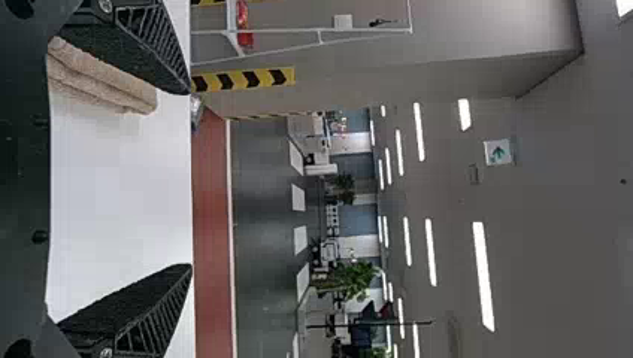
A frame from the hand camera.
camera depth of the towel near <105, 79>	0.4 meters
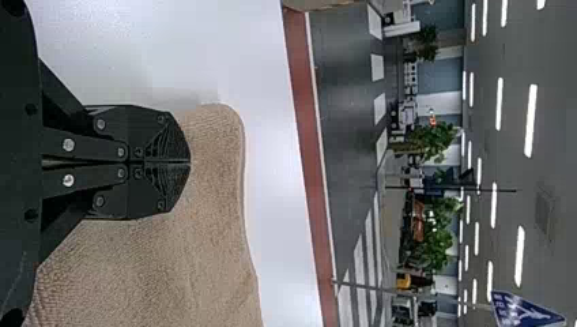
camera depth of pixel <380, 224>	6.6 meters
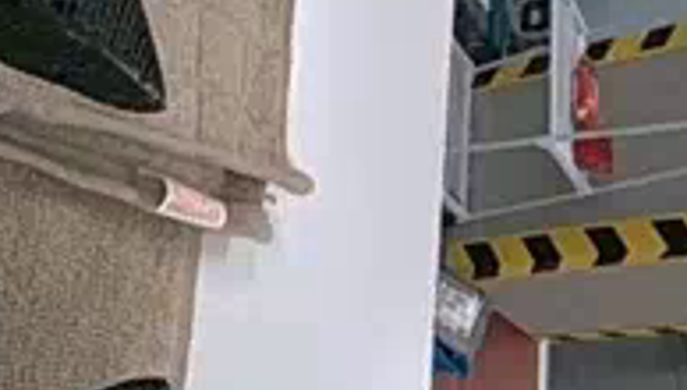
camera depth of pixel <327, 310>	0.4 meters
